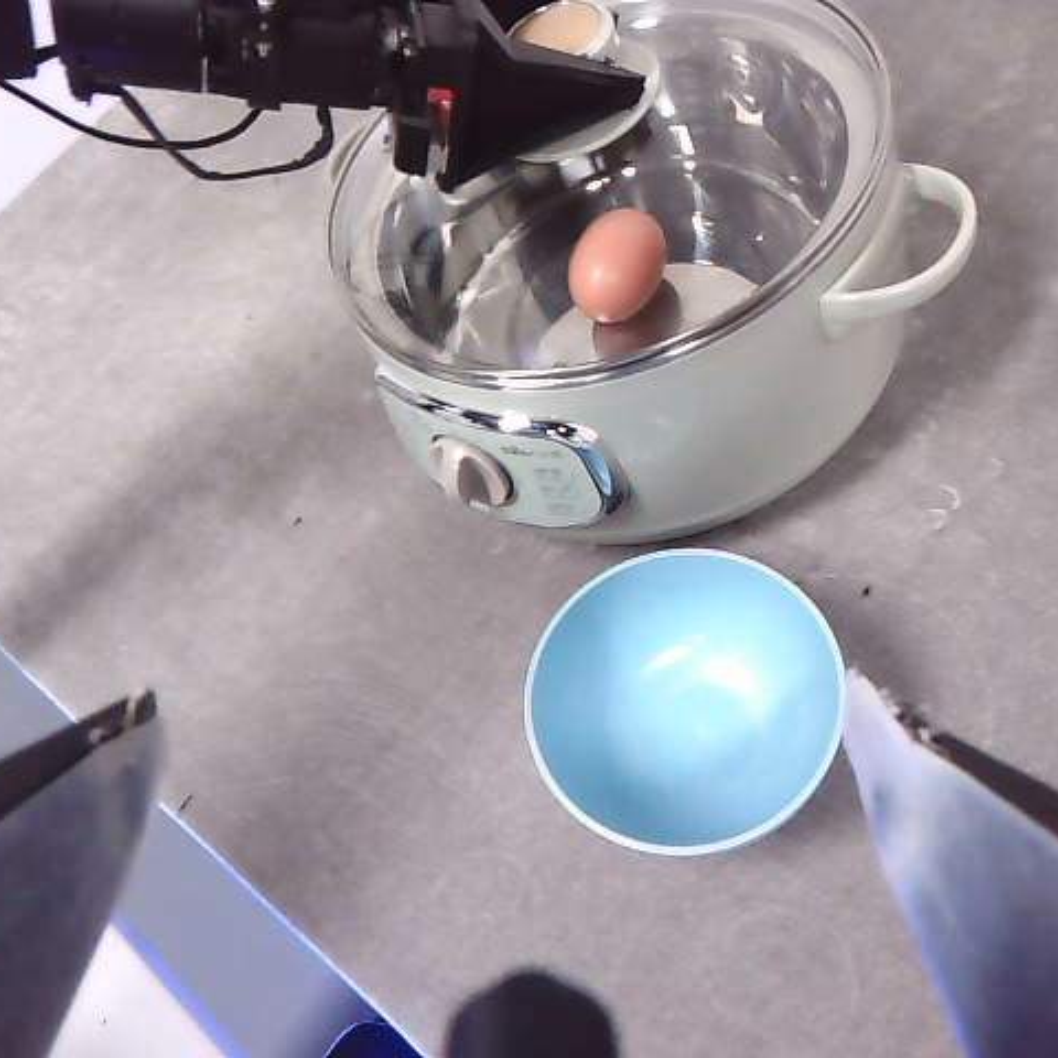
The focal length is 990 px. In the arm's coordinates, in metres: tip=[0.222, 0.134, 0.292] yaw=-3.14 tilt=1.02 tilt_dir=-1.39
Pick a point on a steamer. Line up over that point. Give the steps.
Steamer: pixel (719, 441)
Going straight down, the gripper lands at: (720, 1051)
Offset right in the image ≈ 0.031 m
Offset up in the image ≈ 0.200 m
Image right, in the arm's axes = (cos(yaw), sin(yaw)) = (cos(-3.14), sin(-3.14)) = (-1.000, -0.002)
Image up, in the arm's axes = (-sin(yaw), cos(yaw)) = (0.002, -1.000)
Move = offset right × image right + offset up × image up = 0.031 × (-1.000, -0.002) + 0.200 × (0.002, -1.000) = (-0.031, -0.200) m
New position = tip + move = (0.222, 0.134) + (-0.031, -0.200) = (0.191, -0.066) m
Length of the move = √((-0.031)² + (-0.200)²) = 0.202 m
Lined up already (within 0.02 m)? 0.202 ≥ 0.02, so no
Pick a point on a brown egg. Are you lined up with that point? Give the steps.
Brown egg: pixel (613, 263)
Going straight down, the gripper lands at: (720, 1051)
Offset right in the image ≈ -0.005 m
Offset up in the image ≈ 0.305 m
Image right, in the arm's axes = (cos(yaw), sin(yaw)) = (cos(-3.14), sin(-3.14)) = (-1.000, -0.002)
Image up, in the arm's axes = (-sin(yaw), cos(yaw)) = (0.002, -1.000)
Move = offset right × image right + offset up × image up = -0.005 × (-1.000, -0.002) + 0.305 × (0.002, -1.000) = (0.006, -0.305) m
New position = tip + move = (0.222, 0.134) + (0.006, -0.305) = (0.228, -0.171) m
Length of the move = √(0.006² + (-0.305)²) = 0.305 m
Lined up (within 0.02 m)? 0.305 ≥ 0.02, so no
